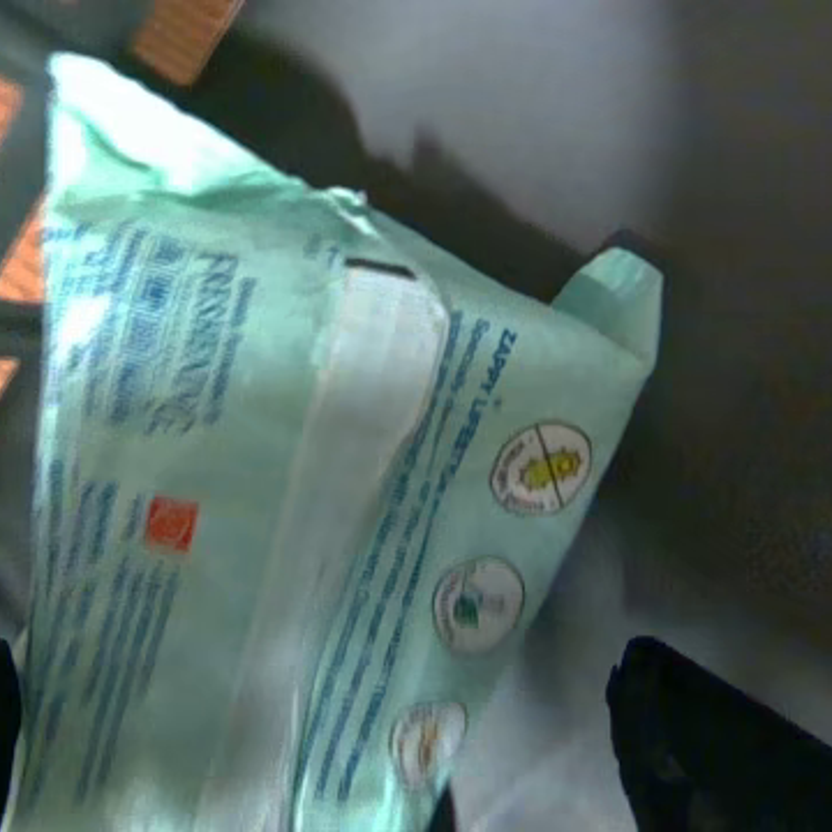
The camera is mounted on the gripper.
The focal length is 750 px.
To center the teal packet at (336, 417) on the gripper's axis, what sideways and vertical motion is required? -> right: 0.4 cm; up: 3.5 cm
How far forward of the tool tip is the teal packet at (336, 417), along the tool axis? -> roughly 0.5 cm
